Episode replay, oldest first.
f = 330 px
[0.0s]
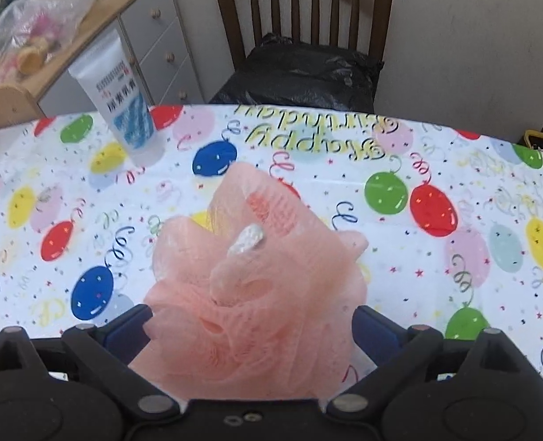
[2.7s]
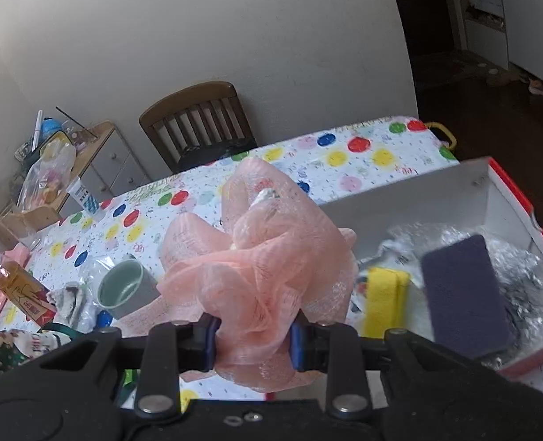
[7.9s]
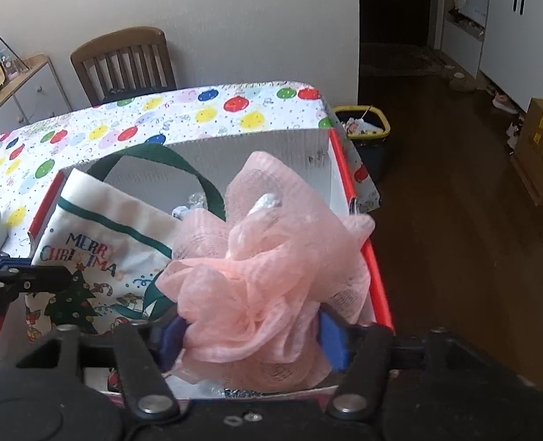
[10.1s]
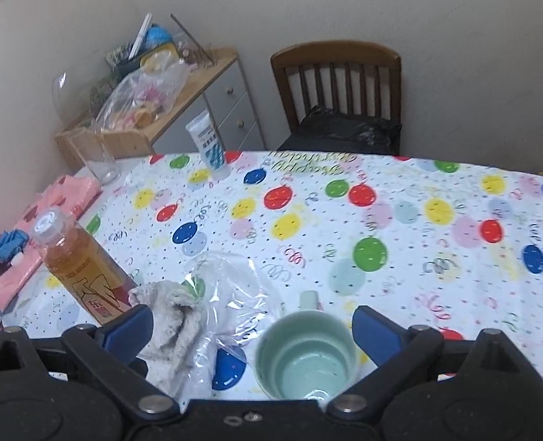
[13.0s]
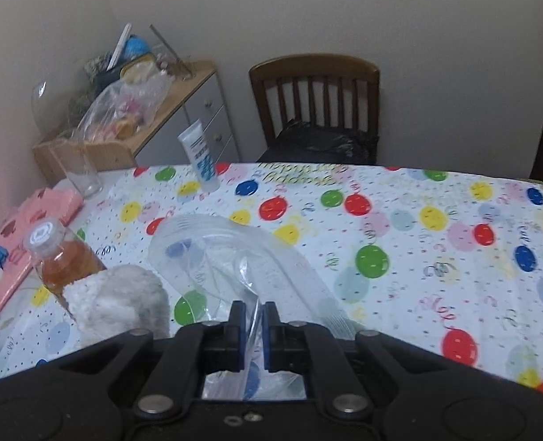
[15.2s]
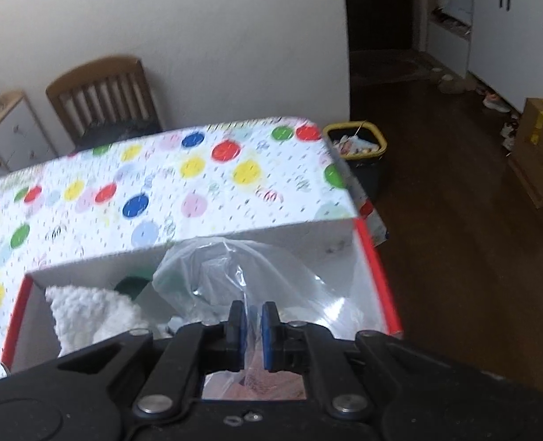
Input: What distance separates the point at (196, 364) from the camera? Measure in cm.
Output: 7
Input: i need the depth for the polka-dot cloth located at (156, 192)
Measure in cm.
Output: 44
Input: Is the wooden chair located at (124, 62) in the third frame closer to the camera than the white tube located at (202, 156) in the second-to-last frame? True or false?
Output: False.
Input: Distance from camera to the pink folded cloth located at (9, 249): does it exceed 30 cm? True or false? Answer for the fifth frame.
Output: True.
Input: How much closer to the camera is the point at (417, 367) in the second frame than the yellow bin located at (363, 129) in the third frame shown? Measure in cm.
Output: 121
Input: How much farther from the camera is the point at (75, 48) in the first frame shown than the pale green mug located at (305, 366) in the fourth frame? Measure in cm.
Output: 13
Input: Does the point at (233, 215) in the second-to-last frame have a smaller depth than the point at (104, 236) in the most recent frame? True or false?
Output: False.
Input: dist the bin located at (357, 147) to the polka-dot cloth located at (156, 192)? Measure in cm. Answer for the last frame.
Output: 96
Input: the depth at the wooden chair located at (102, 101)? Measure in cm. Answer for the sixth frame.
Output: 110
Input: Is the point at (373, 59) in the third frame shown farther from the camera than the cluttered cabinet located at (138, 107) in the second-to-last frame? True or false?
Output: True.
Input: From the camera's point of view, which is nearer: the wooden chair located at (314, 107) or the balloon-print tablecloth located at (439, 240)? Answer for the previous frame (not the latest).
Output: balloon-print tablecloth
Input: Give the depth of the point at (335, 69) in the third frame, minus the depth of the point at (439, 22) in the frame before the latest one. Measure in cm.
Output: 40
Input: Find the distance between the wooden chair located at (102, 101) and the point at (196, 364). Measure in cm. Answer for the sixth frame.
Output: 130
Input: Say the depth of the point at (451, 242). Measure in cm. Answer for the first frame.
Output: 22
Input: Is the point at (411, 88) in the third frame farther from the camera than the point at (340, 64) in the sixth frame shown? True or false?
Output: True.
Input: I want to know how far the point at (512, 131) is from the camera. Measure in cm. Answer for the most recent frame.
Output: 152
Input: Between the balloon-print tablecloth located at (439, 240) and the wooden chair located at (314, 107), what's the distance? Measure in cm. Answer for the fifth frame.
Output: 85
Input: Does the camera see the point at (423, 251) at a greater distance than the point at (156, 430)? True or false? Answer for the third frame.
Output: True.
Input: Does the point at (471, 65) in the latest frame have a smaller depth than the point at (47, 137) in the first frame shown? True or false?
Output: False.
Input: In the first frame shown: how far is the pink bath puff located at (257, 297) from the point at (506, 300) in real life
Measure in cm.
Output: 20
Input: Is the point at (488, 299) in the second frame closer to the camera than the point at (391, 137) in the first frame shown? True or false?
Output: True.
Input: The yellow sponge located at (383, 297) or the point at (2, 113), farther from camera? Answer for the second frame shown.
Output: point at (2, 113)
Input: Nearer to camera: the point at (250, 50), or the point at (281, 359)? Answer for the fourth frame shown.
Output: point at (281, 359)
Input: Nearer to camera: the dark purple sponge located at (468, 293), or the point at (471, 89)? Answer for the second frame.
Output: dark purple sponge located at (468, 293)
